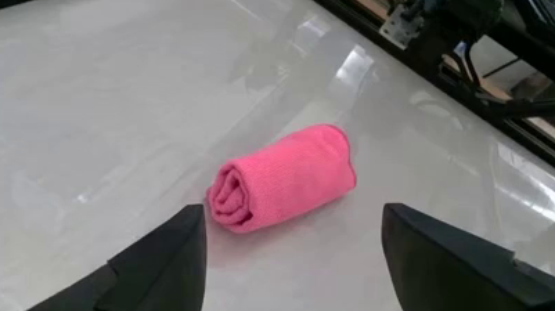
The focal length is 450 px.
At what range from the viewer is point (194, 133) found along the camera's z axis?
39.0 centimetres

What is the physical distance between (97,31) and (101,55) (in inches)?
1.47

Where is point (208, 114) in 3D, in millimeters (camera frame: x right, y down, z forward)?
(-65, -39, 416)

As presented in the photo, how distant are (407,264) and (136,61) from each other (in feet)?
1.234

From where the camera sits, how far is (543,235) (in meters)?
0.556

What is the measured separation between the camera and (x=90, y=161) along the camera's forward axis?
1.041 feet

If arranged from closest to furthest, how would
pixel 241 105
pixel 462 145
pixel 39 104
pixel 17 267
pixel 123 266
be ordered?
pixel 123 266
pixel 17 267
pixel 39 104
pixel 241 105
pixel 462 145

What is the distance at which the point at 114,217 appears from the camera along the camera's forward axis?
0.298 m

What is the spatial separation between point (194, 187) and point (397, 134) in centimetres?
30.1

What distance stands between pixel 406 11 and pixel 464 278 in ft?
2.280

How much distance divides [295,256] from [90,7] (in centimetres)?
31.4

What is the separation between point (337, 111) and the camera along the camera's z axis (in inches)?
20.69

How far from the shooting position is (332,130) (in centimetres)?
40.1

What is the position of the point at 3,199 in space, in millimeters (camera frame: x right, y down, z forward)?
(-170, 27, 267)

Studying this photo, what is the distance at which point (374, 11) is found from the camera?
0.753 meters

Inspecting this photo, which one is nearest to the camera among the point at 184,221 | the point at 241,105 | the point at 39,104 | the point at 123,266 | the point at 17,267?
the point at 123,266

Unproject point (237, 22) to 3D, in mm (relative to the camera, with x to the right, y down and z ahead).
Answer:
(-51, -165, 554)

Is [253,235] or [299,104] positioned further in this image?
[299,104]

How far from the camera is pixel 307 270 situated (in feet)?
1.149

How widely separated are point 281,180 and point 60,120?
172 mm

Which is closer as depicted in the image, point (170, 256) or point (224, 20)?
point (170, 256)

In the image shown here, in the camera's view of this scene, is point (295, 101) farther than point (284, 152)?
Yes

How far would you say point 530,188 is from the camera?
626 mm
